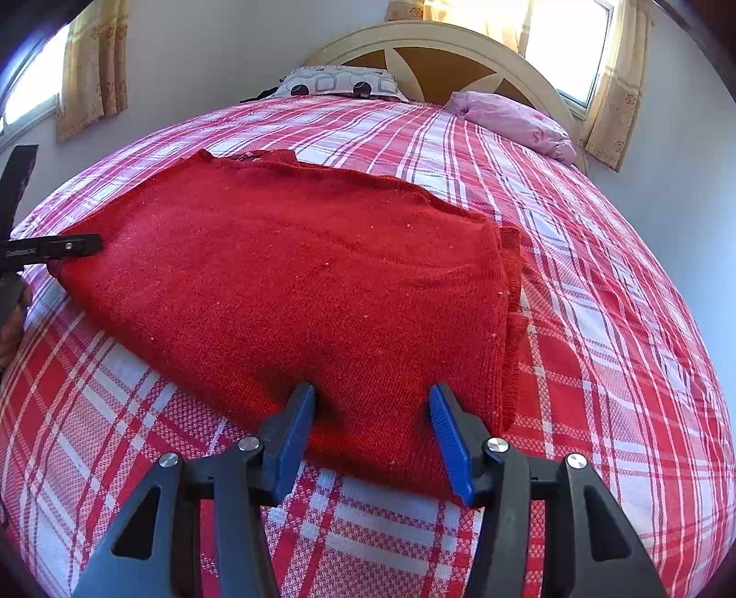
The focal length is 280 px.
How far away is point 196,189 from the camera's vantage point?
220 mm

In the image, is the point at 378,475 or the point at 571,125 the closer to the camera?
the point at 378,475

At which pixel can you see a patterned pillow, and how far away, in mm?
(341, 83), 911 mm

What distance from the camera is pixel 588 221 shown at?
398mm

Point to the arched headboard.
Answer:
[442, 51]

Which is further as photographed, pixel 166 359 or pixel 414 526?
pixel 166 359

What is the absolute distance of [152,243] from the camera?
0.158 meters

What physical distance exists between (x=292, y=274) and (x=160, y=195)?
20.6 centimetres

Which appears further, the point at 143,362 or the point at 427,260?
the point at 427,260

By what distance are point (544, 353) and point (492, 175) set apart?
389 millimetres

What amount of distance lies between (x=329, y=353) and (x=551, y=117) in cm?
171.6

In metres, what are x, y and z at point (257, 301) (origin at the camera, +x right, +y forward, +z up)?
(-0.058, 0.136, 0.008)

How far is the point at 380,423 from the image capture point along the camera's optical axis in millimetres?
107

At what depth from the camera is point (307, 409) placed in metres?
0.099

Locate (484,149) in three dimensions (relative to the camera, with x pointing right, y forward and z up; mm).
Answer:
(272, 554, 400)

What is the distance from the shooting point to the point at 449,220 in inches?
8.50

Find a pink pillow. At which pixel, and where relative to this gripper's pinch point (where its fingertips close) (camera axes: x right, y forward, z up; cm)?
[520, 122], offset (60.6, 69.7, 82.3)

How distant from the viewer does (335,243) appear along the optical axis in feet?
0.580

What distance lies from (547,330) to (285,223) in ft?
0.675

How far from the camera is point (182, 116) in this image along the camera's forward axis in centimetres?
109.6
